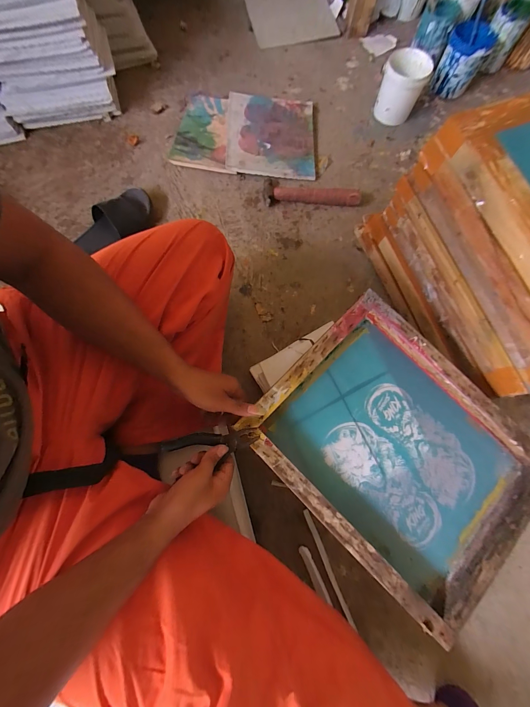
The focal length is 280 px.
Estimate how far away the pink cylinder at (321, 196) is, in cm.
76.7
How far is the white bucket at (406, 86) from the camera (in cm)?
82.2
